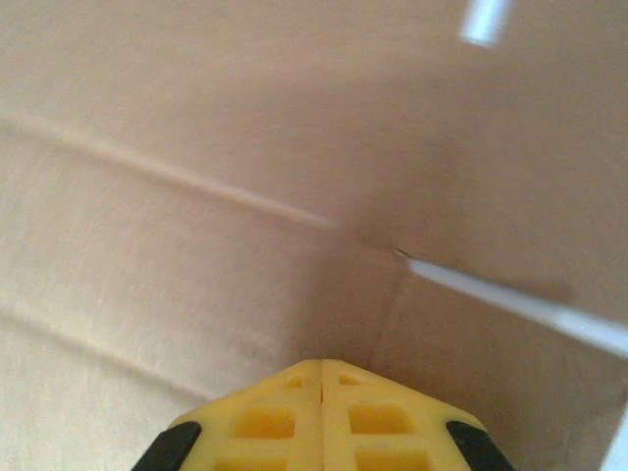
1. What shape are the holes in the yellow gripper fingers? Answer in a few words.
roughly rectangular, with rounded corners
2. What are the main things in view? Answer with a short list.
brown cardboard, yellow gripper fingers
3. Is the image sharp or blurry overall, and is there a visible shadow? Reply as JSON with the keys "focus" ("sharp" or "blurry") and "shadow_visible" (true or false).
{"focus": "blurry", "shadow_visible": true}
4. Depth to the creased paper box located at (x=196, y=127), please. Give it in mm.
Depth: 102 mm.
